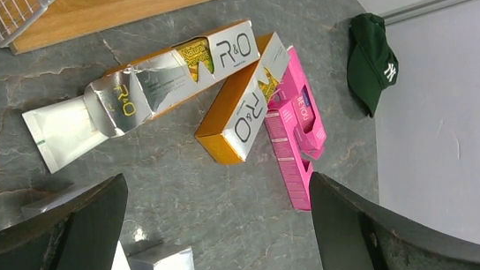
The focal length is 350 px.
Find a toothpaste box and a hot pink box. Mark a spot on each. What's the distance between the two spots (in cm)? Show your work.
Toothpaste box: pixel (137, 92), depth ≈ 28.2 cm
Hot pink box: pixel (281, 123), depth ≈ 46.7 cm
Difference across the image ≈ 15.1 cm
Depth difference = 46.7 - 28.2 = 18.5 cm
Total distance = √(difference across the image² + depth difference²) = √(15.1² + 18.5²) = 23.9 cm
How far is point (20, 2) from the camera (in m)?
0.244
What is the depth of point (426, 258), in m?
0.065
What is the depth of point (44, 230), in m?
0.086
